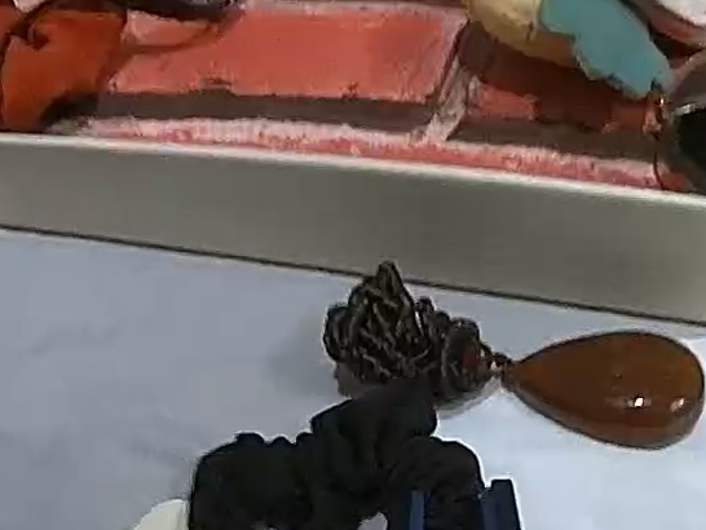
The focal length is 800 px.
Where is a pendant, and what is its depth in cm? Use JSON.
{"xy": [617, 389], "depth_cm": 14.9}
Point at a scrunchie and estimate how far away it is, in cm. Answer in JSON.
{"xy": [313, 486], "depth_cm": 12.9}
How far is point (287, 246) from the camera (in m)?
0.179
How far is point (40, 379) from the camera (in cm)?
16.8
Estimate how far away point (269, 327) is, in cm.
17.4
